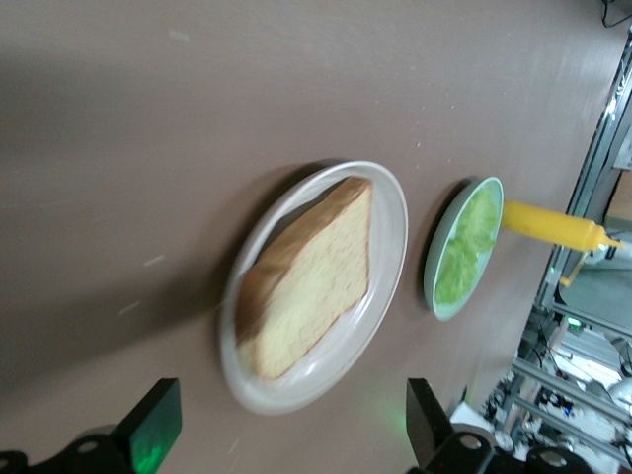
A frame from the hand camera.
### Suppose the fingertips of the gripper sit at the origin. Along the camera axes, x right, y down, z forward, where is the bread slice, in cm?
0.3, -3.8, 8.7

